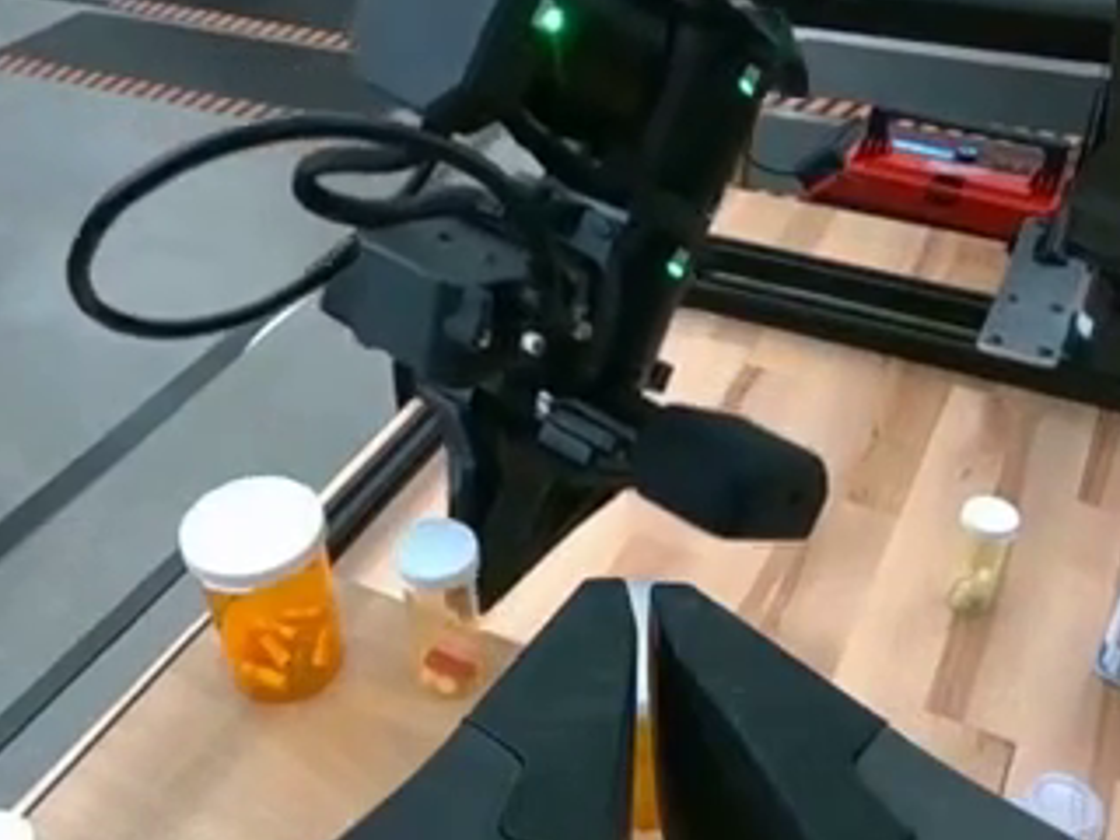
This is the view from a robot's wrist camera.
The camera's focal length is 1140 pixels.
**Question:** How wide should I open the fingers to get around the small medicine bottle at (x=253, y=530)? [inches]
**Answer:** roughly 1.5 inches

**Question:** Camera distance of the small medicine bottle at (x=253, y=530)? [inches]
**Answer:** 14.0 inches, roughly.

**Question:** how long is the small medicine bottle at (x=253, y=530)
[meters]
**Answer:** Somewhere around 0.075 meters.

